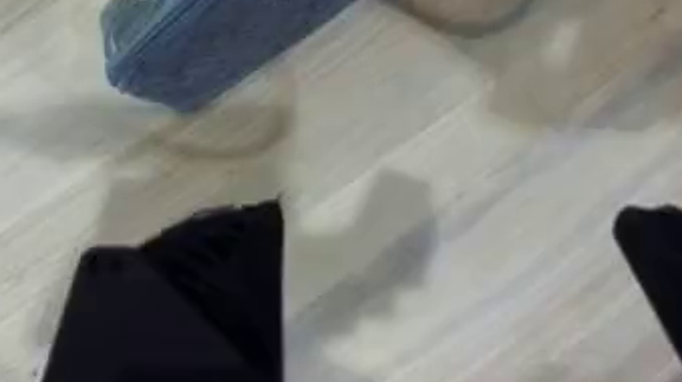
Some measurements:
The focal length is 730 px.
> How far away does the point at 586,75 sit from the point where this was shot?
48.1 centimetres
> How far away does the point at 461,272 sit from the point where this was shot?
46.4 centimetres
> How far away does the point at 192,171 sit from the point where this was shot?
42.0 centimetres
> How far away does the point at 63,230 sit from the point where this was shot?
40.3 centimetres
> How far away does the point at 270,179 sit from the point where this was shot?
43.2 centimetres
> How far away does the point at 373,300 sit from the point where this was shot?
45.0 centimetres
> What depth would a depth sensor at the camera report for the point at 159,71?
36.3 centimetres
